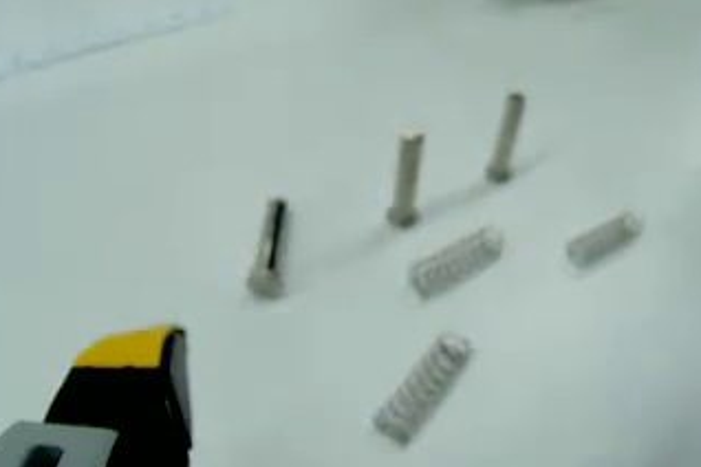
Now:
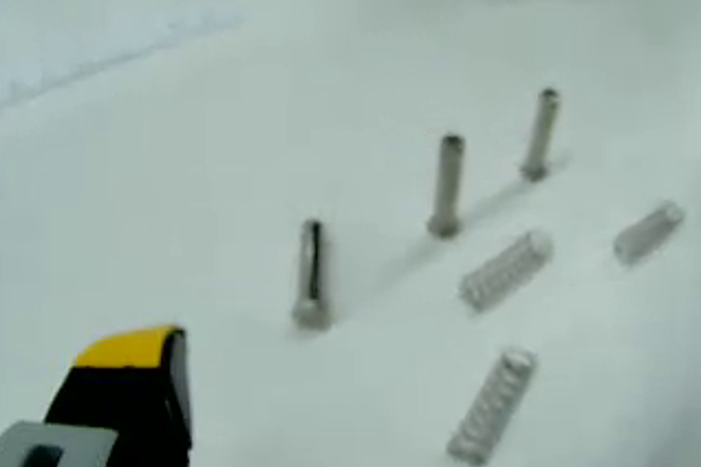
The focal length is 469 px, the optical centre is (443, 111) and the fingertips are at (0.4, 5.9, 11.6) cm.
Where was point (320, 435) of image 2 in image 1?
[258, 397]
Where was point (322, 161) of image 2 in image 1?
[296, 149]
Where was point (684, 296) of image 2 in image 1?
[633, 303]
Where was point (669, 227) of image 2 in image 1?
[626, 237]
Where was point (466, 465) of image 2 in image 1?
[391, 441]
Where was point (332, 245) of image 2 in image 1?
[293, 224]
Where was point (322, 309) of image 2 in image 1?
[277, 281]
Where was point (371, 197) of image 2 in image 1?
[337, 184]
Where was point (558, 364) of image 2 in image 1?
[496, 354]
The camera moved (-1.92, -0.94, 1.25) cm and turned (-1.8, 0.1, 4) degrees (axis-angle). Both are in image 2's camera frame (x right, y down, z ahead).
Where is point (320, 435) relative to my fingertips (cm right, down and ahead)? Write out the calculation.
Same point in image 1: (258, 397)
Lens distortion: too large to triangulate
Depth ~ 14.3 cm
Right of the camera ~ -4.7 cm
Down from the camera ~ 12.3 cm
Offset = (right, down, depth) - fingertips = (-4.7, 12.3, 14.3) - (0.4, 5.9, 11.6) = (-5.1, 6.4, 2.7) cm
Between the fingers? no
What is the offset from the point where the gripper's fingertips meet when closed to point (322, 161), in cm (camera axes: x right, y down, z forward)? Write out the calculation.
Same point in image 1: (296, 149)
Lens distortion: too large to triangulate
Depth ~ 28.3 cm
Right of the camera ~ -7.5 cm
Down from the camera ~ 3.1 cm
Offset = (right, down, depth) - fingertips = (-7.5, 3.1, 28.3) - (0.4, 5.9, 11.6) = (-7.9, -2.8, 16.7) cm
Between the fingers? no
